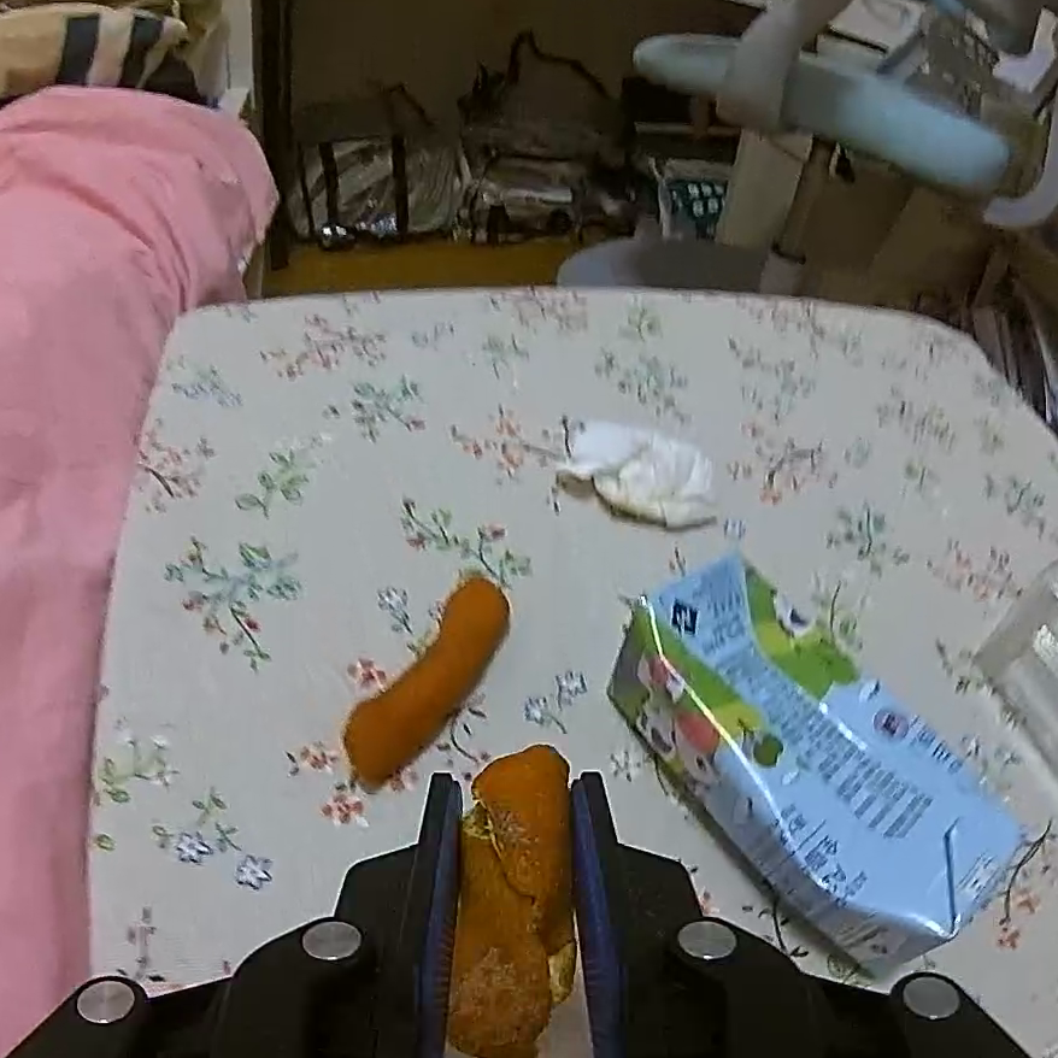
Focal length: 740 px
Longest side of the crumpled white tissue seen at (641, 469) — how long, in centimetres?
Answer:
The longest side of the crumpled white tissue seen at (641, 469) is approximately 6.2 cm.
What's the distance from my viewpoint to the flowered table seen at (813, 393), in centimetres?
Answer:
From the viewpoint of this photo, the flowered table seen at (813, 393) is 35.7 cm away.
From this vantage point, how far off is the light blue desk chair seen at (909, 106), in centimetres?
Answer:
From the viewpoint of this photo, the light blue desk chair seen at (909, 106) is 49.3 cm away.
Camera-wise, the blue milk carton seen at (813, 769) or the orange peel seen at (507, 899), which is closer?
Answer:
Of the blue milk carton seen at (813, 769) and the orange peel seen at (507, 899), the lower depth value goes to the orange peel.
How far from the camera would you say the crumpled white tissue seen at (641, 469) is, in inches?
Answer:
From the viewpoint of this photo, the crumpled white tissue seen at (641, 469) is 11.0 in away.
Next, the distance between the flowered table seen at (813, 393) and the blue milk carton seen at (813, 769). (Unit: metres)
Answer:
Measured in 3D, the distance from the flowered table seen at (813, 393) to the blue milk carton seen at (813, 769) is 0.249 m.
